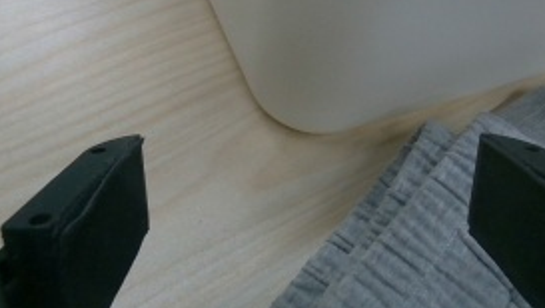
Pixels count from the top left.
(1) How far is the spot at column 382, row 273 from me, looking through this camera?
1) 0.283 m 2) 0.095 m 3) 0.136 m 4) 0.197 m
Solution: 3
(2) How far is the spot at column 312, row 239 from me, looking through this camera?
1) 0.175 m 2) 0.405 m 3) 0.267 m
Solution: 1
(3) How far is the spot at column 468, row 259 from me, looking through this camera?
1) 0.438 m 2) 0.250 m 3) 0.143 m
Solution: 3
